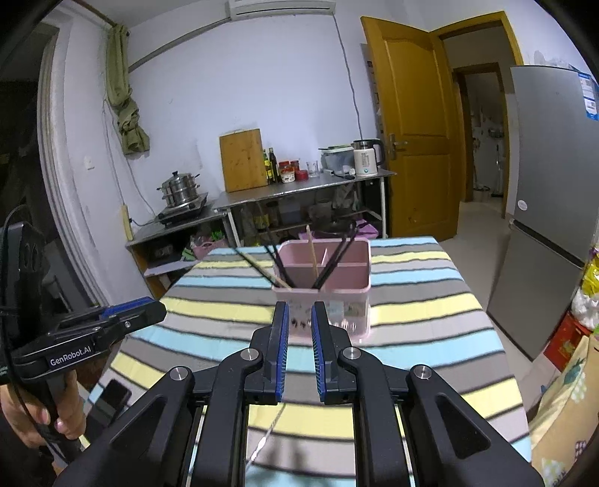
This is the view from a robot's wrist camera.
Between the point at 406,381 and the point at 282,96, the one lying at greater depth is the point at 282,96.
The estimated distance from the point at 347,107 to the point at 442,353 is 183 cm.
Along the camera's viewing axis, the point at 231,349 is 37 cm out.
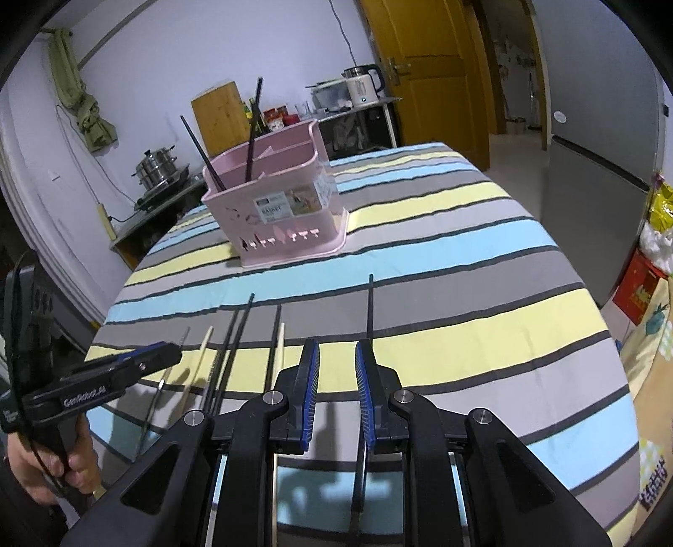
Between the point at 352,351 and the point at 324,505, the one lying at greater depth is the point at 352,351.
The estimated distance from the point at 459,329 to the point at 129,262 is 167 cm.
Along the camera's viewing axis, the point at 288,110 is 139 cm out.
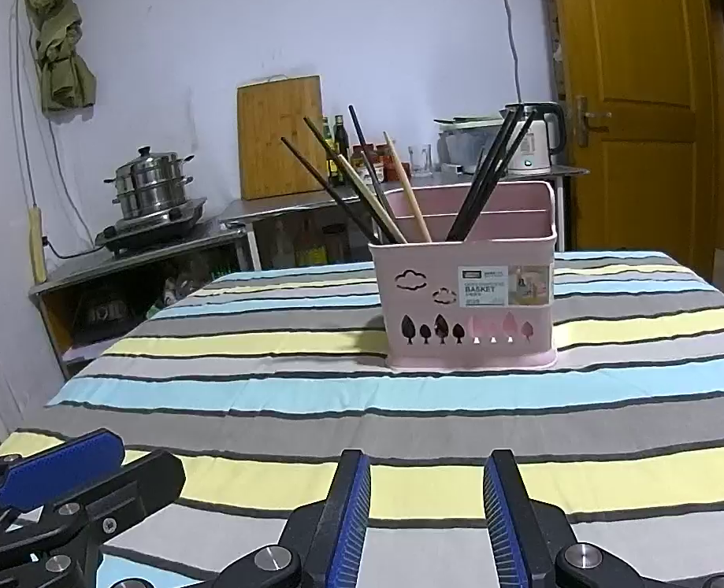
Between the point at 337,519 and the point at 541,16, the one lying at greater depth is the point at 541,16.
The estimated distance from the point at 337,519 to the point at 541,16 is 218 cm.
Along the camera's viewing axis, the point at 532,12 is 172 cm out.
